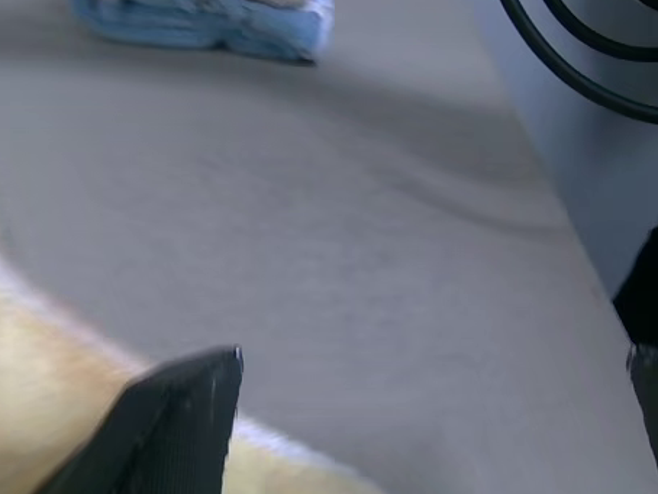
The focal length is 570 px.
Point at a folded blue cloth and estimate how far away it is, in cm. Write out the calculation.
Pixel: (200, 9)
Edges: (73, 7), (332, 19)
Apparent size = √((332 − 73)² + (19 − 7)²) = 259 px
Actual size ≈ 16.3 cm
Depth = focal length × actual size / apparent size = 570 × 16.3 / 259 = 35.9 cm
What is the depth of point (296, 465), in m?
0.152
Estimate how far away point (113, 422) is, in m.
0.070
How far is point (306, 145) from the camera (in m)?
0.296
